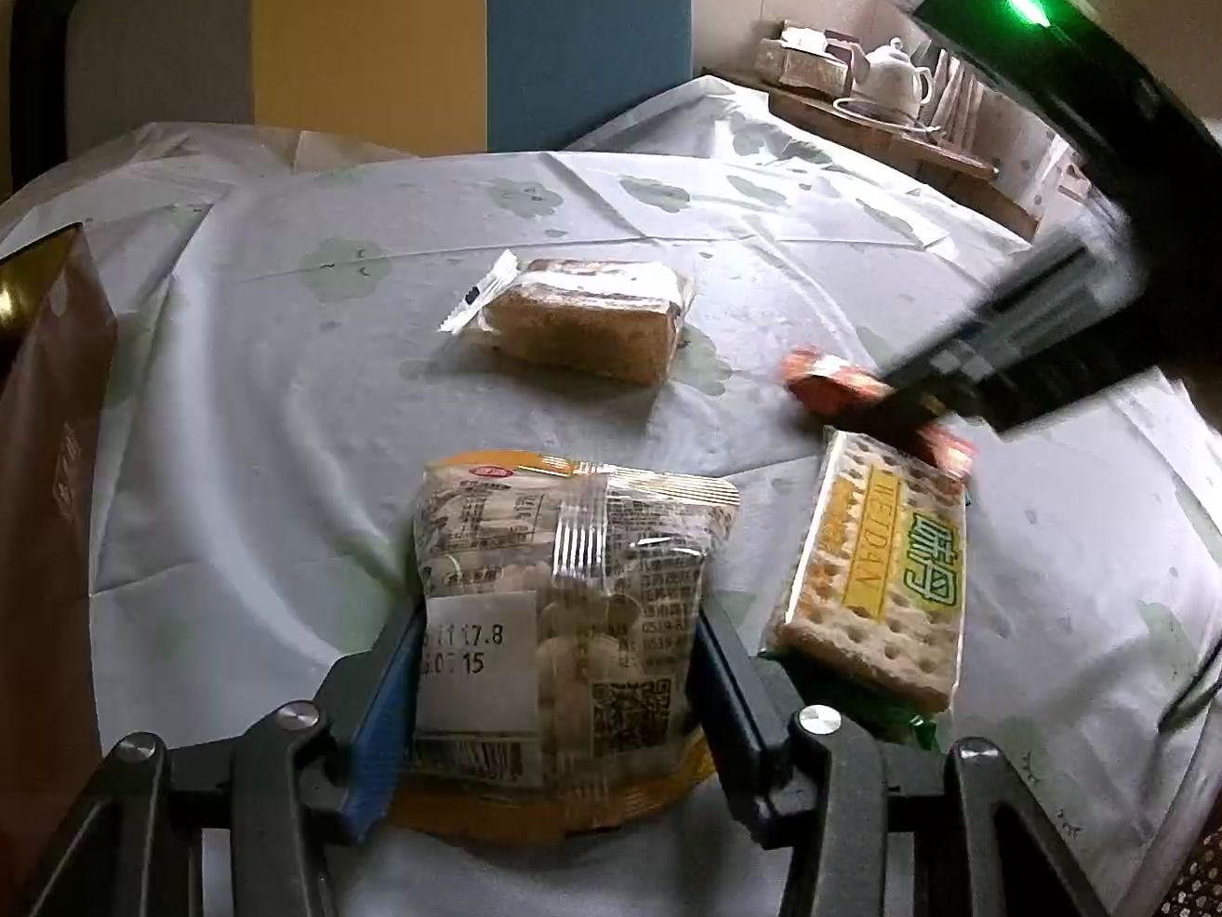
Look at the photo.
Query: Of the chair and the cake, which is a longer way from the camera?
Result: the chair
Query: Jaw opening for the cake? [centimetres]
Result: 6.3 cm
Query: Estimate the real-world distance between the chair at column 387, row 19 and the cake at column 587, row 326. [centimetres]
Result: 81.9 cm
